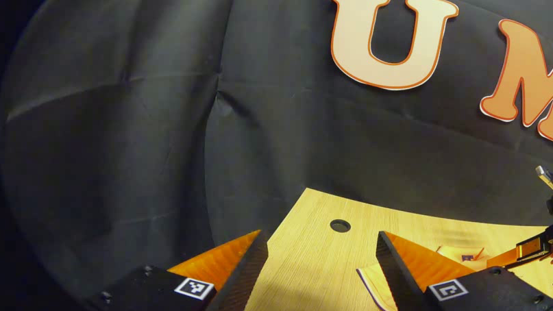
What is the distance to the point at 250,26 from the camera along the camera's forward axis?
511 mm

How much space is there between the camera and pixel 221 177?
0.699 m

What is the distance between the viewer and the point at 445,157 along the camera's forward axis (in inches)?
18.75

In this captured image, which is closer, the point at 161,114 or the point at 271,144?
the point at 161,114

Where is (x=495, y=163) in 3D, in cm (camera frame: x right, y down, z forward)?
(59.3, 4.0, 37.9)

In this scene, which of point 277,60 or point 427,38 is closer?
point 427,38

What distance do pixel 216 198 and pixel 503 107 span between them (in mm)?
921

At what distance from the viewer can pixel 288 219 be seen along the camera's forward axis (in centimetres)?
60.5

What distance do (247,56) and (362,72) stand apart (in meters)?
0.318

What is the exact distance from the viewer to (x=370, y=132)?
0.560 m

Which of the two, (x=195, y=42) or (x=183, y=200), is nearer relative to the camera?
(x=195, y=42)

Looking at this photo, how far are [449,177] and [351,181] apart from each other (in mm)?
312

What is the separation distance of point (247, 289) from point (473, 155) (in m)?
0.638

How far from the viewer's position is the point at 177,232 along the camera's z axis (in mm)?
627

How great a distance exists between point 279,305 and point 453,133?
2.052ft

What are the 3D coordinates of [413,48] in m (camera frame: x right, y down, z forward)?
(0.324, -0.300, 0.400)

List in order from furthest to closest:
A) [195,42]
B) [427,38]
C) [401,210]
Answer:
[401,210] > [195,42] > [427,38]

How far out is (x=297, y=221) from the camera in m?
0.597

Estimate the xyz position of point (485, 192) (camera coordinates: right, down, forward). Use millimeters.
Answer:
(613, 148, 427)

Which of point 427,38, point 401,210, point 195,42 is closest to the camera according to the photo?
point 427,38

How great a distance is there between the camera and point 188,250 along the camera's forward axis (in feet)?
2.220

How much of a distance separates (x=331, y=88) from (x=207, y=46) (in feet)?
1.203

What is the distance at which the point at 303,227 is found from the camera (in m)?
0.573
